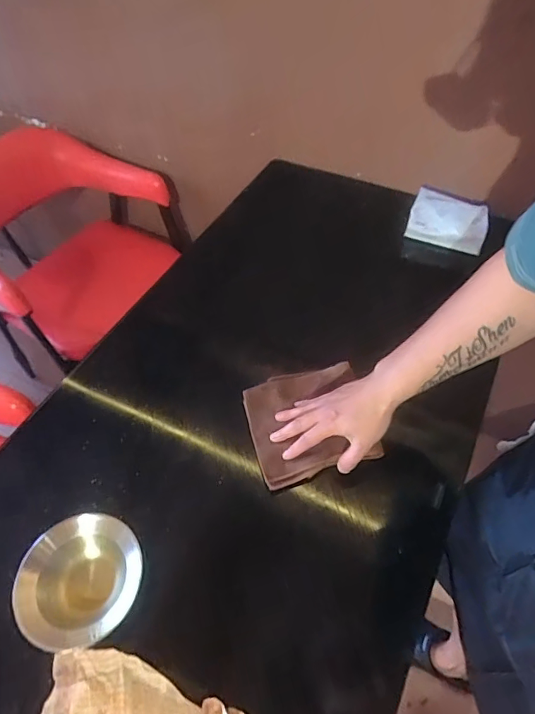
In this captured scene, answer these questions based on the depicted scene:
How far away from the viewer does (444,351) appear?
528 mm

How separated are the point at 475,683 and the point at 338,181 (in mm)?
941

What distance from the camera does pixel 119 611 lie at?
0.515 metres

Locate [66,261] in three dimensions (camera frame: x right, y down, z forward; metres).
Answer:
(-0.565, -0.269, 1.331)

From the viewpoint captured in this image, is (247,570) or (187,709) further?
(247,570)

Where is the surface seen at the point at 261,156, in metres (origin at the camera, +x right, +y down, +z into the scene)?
(-0.014, -0.506, 1.181)

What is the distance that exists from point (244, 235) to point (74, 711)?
0.874 meters

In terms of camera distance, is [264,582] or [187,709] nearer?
[187,709]

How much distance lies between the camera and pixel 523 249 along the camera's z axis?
43.0 cm

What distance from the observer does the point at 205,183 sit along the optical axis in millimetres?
1267

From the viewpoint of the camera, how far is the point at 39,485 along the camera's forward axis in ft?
2.106

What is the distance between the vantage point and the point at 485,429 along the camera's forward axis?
1.409 meters

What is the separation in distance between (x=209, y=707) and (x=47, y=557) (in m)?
0.247

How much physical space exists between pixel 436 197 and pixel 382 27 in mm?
302

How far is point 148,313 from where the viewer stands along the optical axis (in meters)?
1.355

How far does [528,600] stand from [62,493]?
549mm

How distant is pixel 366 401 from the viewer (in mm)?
590

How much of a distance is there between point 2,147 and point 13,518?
101.1 centimetres

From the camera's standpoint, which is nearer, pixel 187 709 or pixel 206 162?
pixel 187 709

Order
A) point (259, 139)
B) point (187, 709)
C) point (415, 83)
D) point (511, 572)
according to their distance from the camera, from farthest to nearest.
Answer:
point (259, 139) > point (415, 83) > point (511, 572) > point (187, 709)

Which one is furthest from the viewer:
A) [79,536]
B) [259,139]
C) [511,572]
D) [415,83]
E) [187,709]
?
[259,139]

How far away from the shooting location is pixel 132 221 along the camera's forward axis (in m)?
1.498

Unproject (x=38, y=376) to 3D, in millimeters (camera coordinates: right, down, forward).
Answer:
(-824, 70, 1713)
